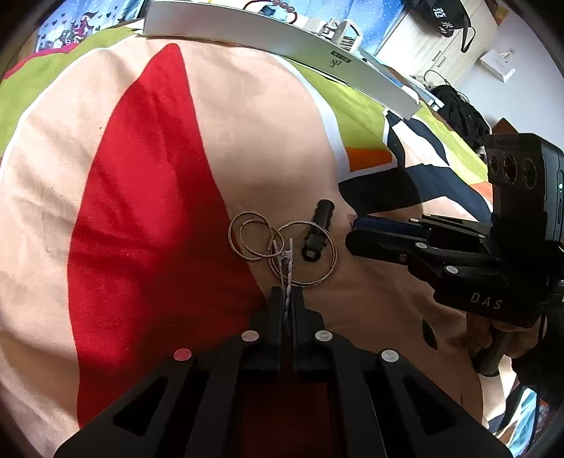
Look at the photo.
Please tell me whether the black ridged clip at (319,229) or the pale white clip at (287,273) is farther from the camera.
black ridged clip
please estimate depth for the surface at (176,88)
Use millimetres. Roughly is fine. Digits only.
111
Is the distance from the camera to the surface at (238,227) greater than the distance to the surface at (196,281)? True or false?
true
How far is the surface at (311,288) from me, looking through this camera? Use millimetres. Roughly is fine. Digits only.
127
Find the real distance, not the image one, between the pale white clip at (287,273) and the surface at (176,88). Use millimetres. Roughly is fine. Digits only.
148
